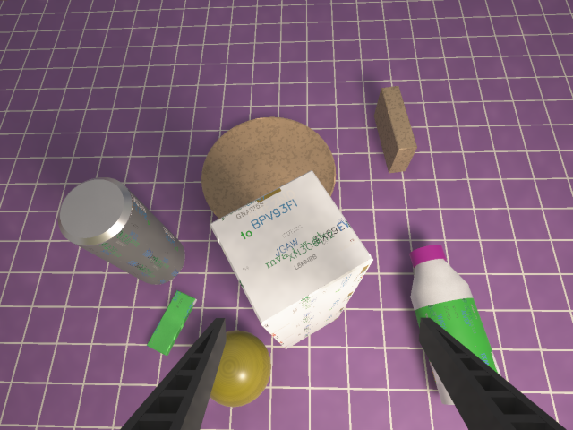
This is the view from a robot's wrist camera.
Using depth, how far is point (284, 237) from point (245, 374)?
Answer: 163 millimetres.
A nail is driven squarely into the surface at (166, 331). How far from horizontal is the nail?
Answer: 90°.
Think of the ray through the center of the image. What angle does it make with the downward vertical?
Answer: 23°.
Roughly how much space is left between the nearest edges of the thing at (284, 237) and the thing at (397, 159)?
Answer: 140 millimetres.
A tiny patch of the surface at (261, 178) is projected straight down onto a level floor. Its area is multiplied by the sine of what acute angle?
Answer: 90°.
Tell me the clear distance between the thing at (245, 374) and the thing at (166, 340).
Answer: 42 millimetres.
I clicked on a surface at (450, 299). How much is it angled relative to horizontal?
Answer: 5°.
